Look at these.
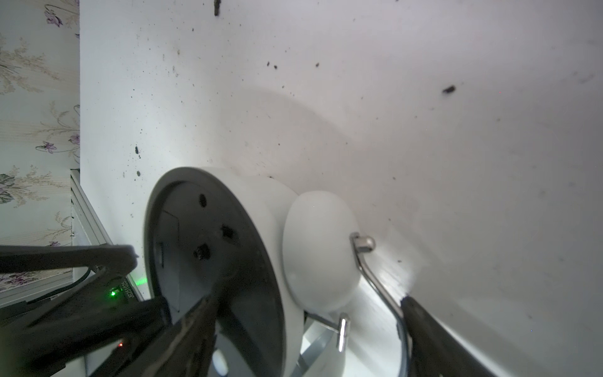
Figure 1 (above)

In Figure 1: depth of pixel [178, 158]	7.6 inches
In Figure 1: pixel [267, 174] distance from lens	5.4 inches
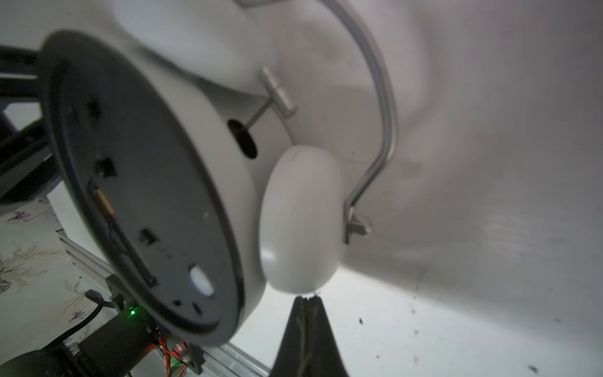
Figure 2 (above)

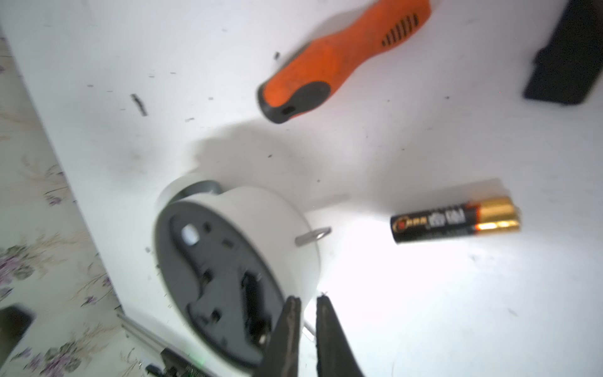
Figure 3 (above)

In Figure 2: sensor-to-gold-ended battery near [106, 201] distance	3.5 inches
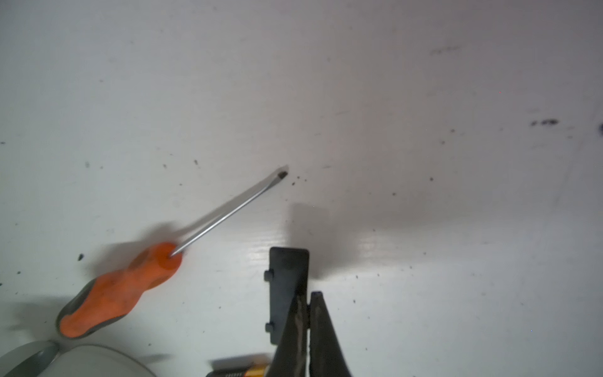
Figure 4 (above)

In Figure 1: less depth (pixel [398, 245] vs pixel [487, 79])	Pixel [487, 79]
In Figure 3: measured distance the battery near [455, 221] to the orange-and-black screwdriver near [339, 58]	3.3 inches
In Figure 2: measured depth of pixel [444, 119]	2.8 inches
